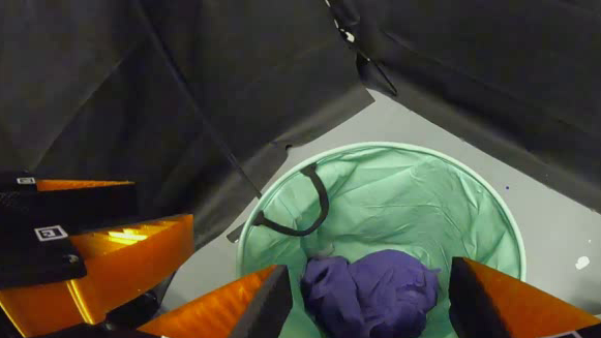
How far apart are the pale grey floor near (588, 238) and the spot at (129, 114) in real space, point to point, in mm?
~1123 millimetres
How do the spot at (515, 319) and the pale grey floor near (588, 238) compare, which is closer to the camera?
The spot at (515, 319) is closer to the camera.
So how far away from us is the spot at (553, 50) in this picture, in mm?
431 millimetres, roughly.
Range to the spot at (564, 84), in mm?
461 millimetres.
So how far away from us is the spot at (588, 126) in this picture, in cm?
Estimated at 47.0 centimetres.
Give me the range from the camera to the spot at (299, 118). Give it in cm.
Roughly 102.6 centimetres.
